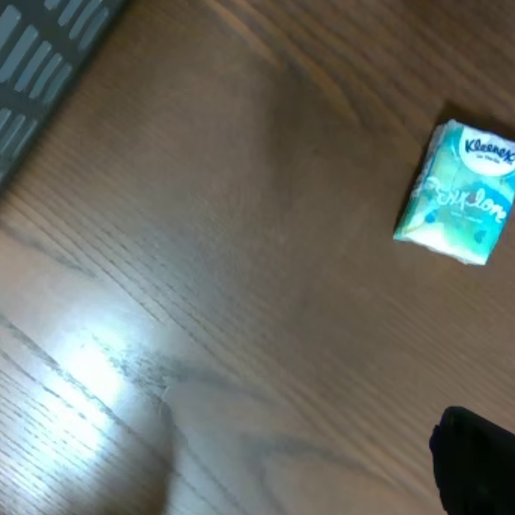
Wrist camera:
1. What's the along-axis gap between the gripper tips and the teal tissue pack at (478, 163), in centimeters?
20.7cm.
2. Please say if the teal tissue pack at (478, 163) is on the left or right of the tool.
The answer is right.
